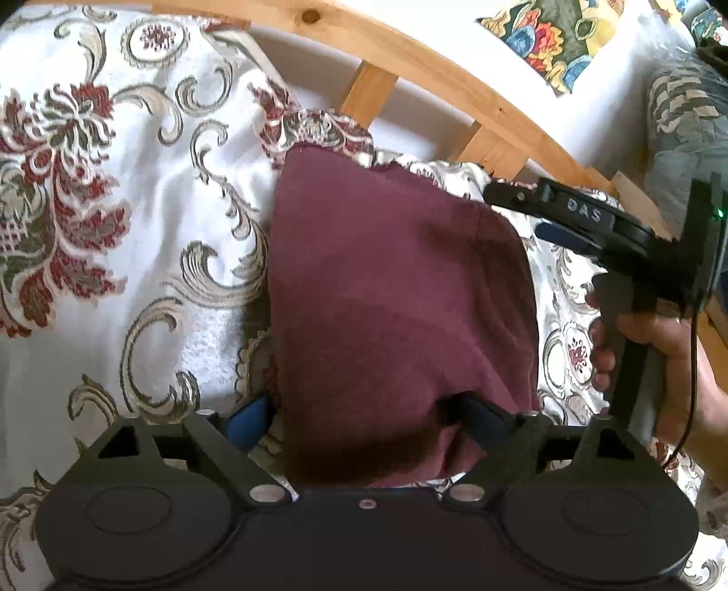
If you measured from the camera, would the point at (537, 447) or the point at (346, 327) be closer? Answer: The point at (537, 447)
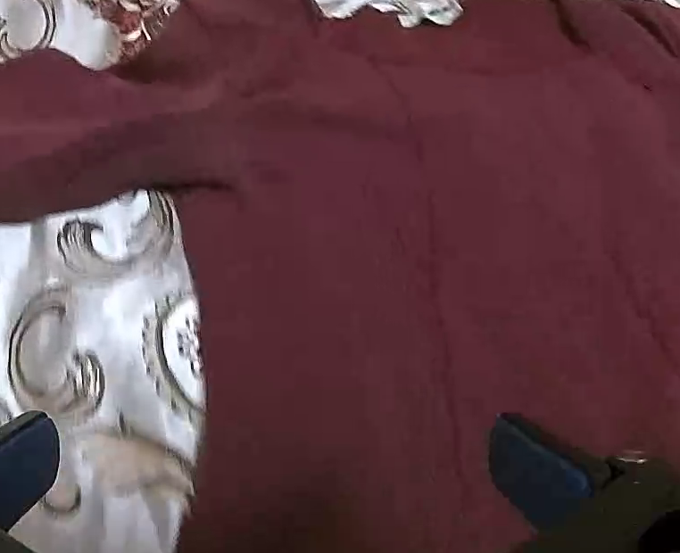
If you measured from the camera, would the point at (249, 67) or the point at (82, 215) be closer? Answer: The point at (82, 215)
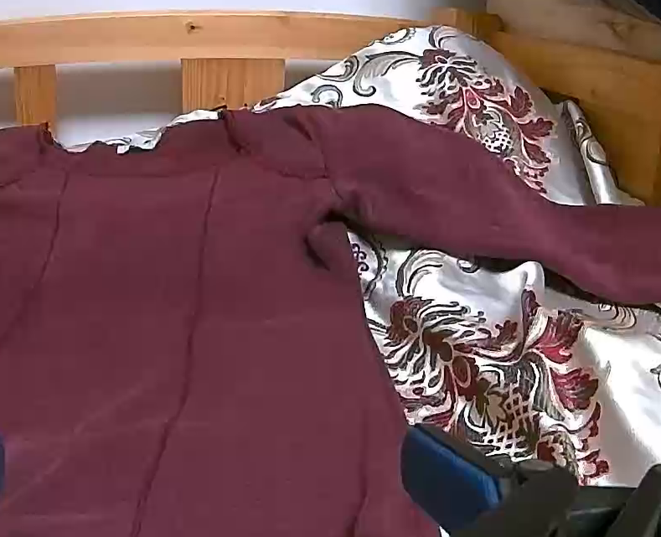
If you measured from the camera, would the point at (539, 148) or the point at (467, 218) be closer? Answer: The point at (467, 218)
